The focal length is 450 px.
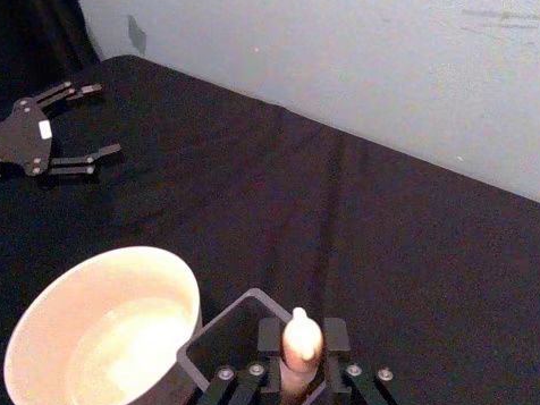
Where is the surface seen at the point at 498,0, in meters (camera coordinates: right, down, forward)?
(0.170, -0.150, 0.322)

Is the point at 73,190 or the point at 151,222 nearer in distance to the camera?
the point at 151,222

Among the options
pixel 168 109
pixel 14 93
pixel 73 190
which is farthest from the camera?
pixel 14 93

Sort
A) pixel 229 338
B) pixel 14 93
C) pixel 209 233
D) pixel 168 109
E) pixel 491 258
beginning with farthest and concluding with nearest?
pixel 14 93
pixel 168 109
pixel 209 233
pixel 491 258
pixel 229 338

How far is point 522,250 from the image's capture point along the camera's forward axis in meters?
0.354

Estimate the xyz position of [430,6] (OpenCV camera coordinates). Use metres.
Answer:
(0.134, -0.164, 0.363)

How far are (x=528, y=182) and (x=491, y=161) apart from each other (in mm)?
36

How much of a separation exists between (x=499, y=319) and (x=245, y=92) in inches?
17.94

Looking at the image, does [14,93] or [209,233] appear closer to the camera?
[209,233]

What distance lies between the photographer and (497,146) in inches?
15.54

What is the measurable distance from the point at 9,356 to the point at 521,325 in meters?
0.345

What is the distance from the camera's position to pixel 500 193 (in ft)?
1.320

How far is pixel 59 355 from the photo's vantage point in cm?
32.7

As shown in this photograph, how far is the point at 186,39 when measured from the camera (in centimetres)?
68.3

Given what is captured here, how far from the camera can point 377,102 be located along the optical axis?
0.471 meters

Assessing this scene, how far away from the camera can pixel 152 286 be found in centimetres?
35.3

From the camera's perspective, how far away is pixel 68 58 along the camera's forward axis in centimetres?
93.7

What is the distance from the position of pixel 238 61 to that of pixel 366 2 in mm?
247

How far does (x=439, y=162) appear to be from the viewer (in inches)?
17.93

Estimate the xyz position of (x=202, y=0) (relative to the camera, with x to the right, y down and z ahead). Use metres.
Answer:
(-0.091, -0.272, 0.595)

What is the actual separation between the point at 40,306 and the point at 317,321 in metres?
0.202

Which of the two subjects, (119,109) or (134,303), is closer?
(134,303)

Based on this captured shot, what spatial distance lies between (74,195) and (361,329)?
0.379 metres
